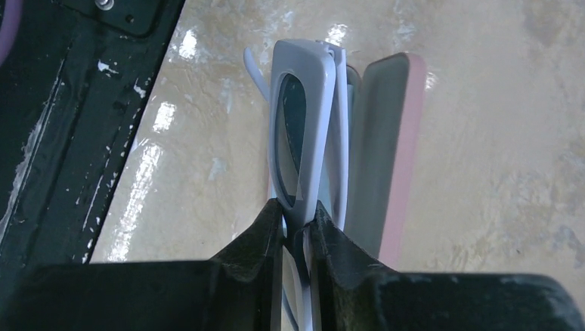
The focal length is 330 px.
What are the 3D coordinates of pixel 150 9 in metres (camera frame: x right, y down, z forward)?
(-0.109, -0.119, 0.251)

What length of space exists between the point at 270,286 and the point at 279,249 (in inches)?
0.92

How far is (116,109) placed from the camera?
26.0cm

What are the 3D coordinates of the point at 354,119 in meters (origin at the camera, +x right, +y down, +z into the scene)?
(0.051, -0.038, 0.268)

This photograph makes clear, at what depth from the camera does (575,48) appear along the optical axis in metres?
0.31

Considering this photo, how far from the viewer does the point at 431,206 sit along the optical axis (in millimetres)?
307

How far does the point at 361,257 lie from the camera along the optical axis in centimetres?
8.2

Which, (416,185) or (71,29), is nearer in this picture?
(71,29)

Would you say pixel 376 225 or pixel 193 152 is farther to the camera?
pixel 193 152

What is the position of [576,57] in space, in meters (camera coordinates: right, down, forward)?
(0.274, -0.104, 0.308)

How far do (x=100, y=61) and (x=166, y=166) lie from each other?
3.69 inches

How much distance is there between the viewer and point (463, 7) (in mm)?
288

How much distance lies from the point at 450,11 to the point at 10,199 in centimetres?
39.3

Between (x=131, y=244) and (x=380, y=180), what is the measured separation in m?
0.21

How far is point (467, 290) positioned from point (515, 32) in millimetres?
353

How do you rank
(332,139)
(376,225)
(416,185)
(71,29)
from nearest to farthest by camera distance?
(332,139)
(376,225)
(71,29)
(416,185)

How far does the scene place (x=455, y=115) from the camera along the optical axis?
0.30 metres

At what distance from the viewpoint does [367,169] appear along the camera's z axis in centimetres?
24.6

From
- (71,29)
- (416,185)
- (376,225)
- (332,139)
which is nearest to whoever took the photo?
(332,139)

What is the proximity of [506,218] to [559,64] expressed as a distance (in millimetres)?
156

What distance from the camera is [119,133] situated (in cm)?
26.2

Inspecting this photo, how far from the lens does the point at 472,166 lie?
1.008 ft

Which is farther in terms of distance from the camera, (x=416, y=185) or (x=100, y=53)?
(x=416, y=185)
